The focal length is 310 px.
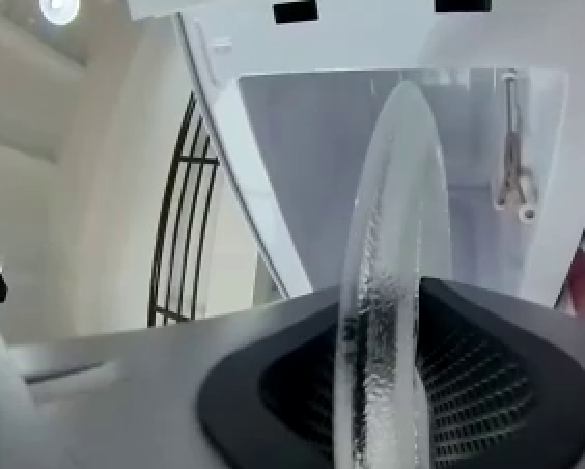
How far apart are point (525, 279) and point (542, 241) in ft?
0.132

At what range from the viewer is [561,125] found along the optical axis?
4.16 inches

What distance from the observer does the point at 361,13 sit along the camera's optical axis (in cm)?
11.3

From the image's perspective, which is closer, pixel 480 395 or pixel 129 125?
pixel 480 395

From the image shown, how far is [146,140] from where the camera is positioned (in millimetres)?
3723

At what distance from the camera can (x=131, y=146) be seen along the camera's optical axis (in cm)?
381.8

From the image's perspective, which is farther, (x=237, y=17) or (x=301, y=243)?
(x=301, y=243)

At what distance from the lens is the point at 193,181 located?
3.338 metres

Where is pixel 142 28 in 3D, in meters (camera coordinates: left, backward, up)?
(2.348, -3.973, 2.656)

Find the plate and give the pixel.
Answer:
(384, 299)

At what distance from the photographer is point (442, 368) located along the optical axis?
0.096 metres

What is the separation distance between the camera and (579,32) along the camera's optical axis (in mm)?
72

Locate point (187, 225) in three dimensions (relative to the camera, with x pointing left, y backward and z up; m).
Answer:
(1.041, -3.348, 0.067)

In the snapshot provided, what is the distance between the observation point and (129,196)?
148.32 inches

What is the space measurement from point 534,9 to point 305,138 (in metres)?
0.167

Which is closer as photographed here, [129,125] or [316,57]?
[316,57]

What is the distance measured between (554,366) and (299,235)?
0.624 ft

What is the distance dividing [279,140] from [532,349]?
17.4 cm
